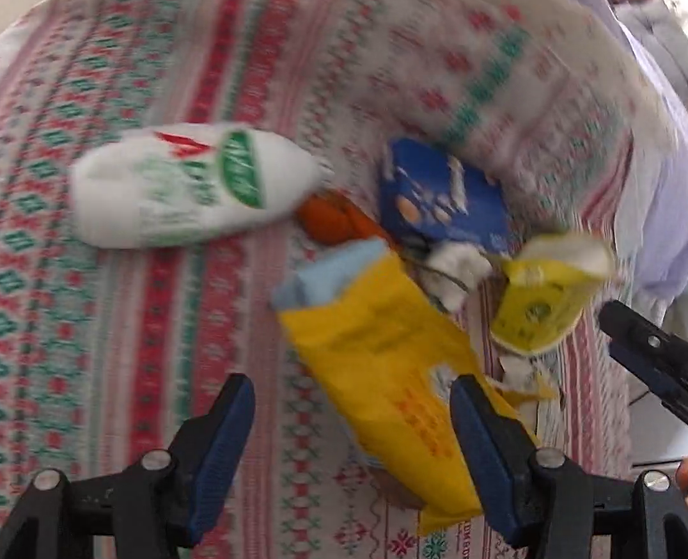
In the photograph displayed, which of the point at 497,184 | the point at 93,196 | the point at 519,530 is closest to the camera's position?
the point at 519,530

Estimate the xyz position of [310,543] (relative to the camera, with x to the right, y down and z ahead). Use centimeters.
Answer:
(-1.6, 12.2, 15.2)

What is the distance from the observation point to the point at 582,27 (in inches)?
6.70

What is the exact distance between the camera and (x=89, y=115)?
0.155m

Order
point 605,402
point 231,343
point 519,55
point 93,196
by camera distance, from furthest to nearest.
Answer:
point 605,402, point 519,55, point 231,343, point 93,196

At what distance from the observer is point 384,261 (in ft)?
0.541

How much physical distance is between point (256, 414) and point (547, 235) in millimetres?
267

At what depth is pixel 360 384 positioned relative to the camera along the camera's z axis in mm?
142

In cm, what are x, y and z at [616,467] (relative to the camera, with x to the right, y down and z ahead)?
(28.3, 19.5, 30.1)

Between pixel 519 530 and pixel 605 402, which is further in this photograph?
pixel 605 402

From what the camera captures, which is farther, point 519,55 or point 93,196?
point 519,55

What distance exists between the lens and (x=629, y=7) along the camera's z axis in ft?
4.515

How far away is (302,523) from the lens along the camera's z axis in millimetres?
154

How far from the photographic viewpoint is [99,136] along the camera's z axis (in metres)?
0.155

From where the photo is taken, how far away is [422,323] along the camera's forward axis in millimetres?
160

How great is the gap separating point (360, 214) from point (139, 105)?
13.3cm

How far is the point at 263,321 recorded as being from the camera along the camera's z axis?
0.175 metres

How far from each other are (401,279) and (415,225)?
0.190ft

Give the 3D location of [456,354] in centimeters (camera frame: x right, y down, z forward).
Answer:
(4.8, 3.2, 16.1)

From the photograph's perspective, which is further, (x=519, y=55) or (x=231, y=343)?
(x=519, y=55)

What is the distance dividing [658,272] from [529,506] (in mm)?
785

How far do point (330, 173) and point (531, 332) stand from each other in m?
0.169

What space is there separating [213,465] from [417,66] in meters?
0.213
